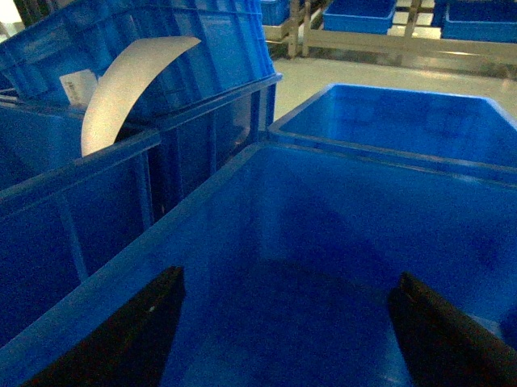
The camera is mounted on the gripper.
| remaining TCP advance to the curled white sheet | 28.8 cm. |
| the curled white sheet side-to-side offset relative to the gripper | Left by 16.3 cm. |
